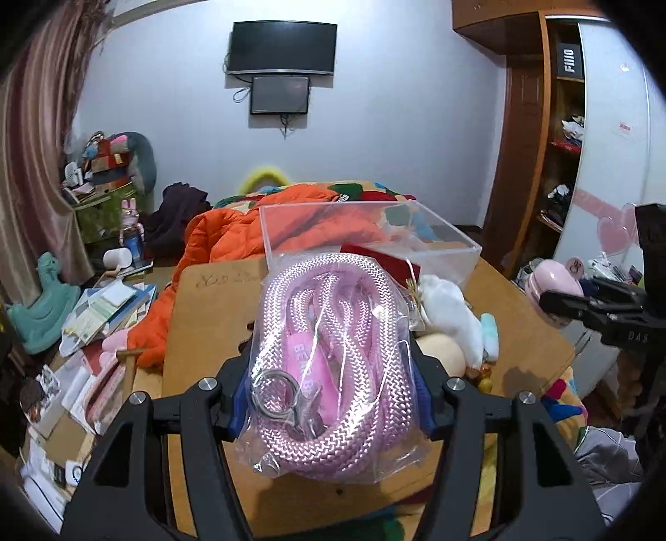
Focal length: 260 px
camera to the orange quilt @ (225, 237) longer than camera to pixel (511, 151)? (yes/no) no
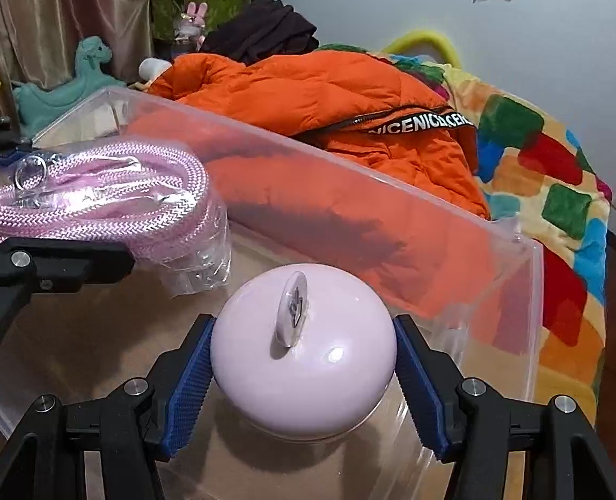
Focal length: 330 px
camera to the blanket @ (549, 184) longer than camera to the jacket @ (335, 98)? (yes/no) yes
